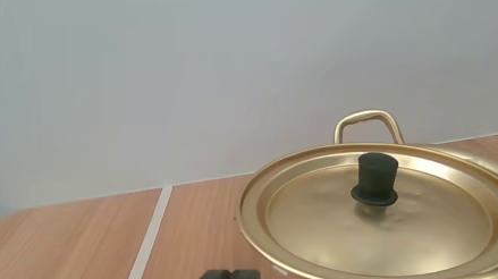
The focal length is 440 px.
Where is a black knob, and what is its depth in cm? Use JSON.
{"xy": [378, 167], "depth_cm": 25.6}
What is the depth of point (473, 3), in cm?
40.8
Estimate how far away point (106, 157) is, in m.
0.483
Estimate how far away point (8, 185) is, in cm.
49.9
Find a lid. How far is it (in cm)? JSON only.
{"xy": [355, 216], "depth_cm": 26.3}
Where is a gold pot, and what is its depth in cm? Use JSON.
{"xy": [413, 242], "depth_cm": 23.5}
